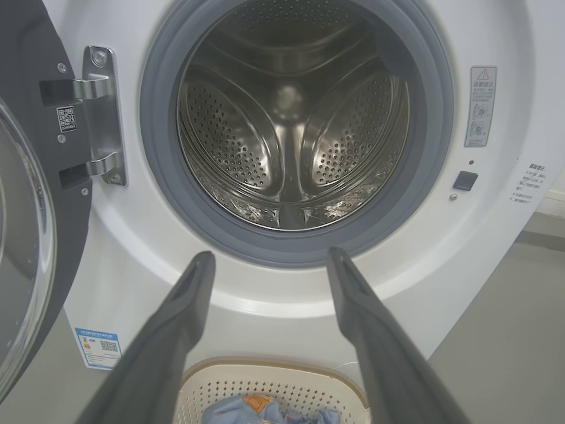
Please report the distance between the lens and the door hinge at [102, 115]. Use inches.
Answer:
~10.4 inches
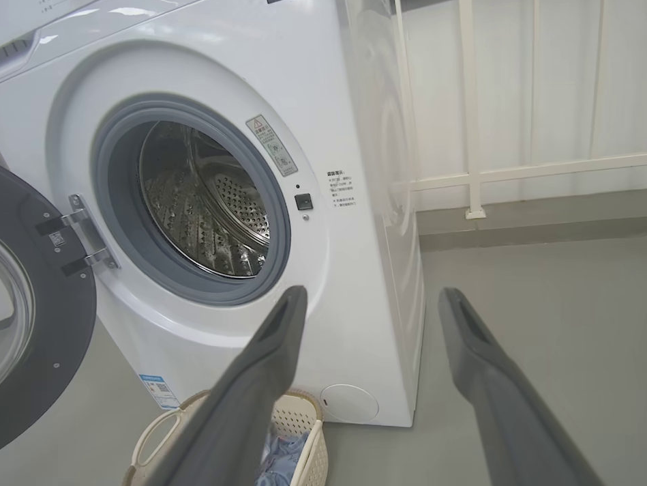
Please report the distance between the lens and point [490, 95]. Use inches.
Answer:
~40.5 inches
